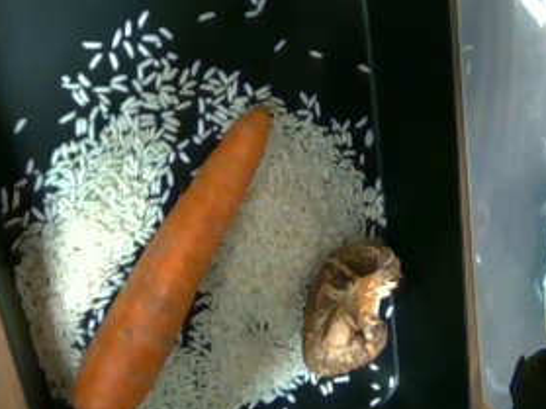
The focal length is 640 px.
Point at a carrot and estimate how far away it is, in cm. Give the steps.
Position in the image: (136, 337)
Endpoints: (146, 249), (200, 277)
Apparent span = sqrt((200 - 146)^2 + (277 - 249)^2) = 61 px
Actual span: about 2.3 cm
Distance = focal length * actual span / apparent span = 640 * 2.3 / 61 = 24.1 cm
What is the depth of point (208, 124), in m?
0.253
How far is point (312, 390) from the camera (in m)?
0.304
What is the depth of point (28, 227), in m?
0.234
